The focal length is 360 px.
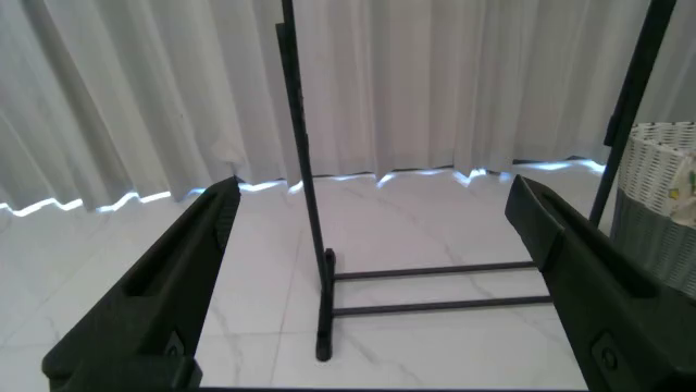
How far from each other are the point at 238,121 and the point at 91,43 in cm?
61.3

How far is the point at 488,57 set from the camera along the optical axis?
56.38 inches

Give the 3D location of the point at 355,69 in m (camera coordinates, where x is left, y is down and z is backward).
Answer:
(-0.034, -0.542, -1.478)

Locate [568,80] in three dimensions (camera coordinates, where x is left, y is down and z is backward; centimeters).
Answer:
(-93.6, -50.2, -148.5)

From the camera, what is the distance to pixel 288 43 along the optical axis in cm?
65.5

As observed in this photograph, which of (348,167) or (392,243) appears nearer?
(392,243)

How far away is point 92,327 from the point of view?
0.123 meters

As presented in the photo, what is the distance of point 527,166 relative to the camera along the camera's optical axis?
5.472 feet

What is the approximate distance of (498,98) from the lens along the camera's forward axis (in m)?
1.509

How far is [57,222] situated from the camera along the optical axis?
5.069 feet

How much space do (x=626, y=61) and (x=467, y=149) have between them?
0.696 metres

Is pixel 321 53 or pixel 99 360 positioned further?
pixel 321 53

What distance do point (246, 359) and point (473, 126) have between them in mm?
1275

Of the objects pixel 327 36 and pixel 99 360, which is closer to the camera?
pixel 99 360

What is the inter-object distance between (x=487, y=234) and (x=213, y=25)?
130.6cm

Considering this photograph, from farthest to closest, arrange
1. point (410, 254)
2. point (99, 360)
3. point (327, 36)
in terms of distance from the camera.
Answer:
point (327, 36) > point (410, 254) > point (99, 360)

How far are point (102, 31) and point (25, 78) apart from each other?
15.11 inches

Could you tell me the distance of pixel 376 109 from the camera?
1.553 metres

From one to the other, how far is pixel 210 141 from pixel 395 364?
1294mm

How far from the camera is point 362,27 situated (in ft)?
4.540

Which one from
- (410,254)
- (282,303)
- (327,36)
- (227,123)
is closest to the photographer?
(282,303)

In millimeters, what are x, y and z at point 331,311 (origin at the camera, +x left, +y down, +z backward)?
(43, 311, -969)

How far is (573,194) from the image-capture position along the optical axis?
145.1 centimetres
